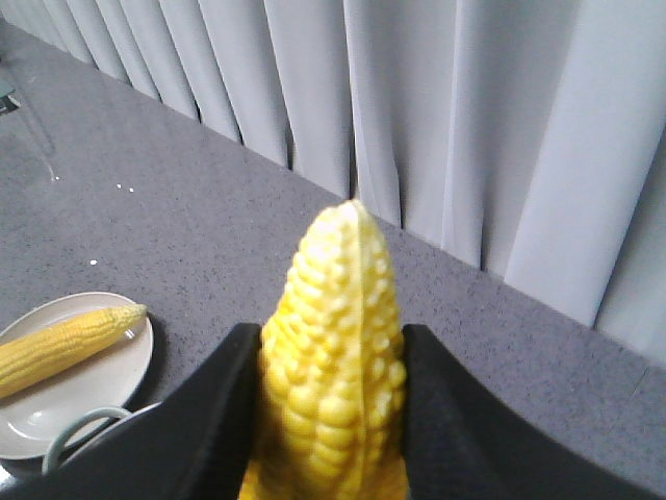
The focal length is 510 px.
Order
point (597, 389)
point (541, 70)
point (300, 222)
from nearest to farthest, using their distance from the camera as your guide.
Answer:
point (541, 70)
point (597, 389)
point (300, 222)

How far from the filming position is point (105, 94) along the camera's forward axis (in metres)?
1.03

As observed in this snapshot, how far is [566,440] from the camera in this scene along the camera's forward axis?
44.9 centimetres

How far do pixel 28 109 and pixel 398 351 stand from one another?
1135mm

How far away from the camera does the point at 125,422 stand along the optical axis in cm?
37.5

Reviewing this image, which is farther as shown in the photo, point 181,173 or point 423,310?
point 181,173

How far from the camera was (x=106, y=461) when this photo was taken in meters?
0.06

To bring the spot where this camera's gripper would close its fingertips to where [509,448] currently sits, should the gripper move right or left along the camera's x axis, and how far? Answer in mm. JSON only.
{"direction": "right", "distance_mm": 24}

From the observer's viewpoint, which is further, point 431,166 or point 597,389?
point 431,166

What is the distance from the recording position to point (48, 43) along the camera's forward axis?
1.24 meters

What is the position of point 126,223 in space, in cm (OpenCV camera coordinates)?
(-29.6, -1.6, 73.5)

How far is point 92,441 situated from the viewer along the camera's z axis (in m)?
0.45

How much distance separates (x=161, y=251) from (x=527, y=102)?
18.89 inches

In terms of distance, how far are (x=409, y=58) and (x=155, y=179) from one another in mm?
460

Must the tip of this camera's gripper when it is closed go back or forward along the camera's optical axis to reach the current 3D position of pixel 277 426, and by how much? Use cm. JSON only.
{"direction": "back", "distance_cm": 1.7}

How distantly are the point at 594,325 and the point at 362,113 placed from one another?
327 millimetres

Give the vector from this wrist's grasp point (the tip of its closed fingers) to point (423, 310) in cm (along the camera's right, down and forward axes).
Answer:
(9.8, 5.4, 44.5)

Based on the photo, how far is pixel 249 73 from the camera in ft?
2.31

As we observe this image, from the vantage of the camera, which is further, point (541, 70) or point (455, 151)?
point (455, 151)

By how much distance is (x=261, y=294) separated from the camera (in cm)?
60.9

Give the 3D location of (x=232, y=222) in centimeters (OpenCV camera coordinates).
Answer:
(-14.0, -1.7, 71.0)

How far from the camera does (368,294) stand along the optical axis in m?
0.10

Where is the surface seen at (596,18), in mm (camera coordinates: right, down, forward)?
(186, -153, 366)

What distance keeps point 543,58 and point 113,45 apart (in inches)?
33.90

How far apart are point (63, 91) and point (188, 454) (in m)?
1.17

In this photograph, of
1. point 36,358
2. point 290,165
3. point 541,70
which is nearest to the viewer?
point 541,70

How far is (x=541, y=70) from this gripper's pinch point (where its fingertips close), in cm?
39.3
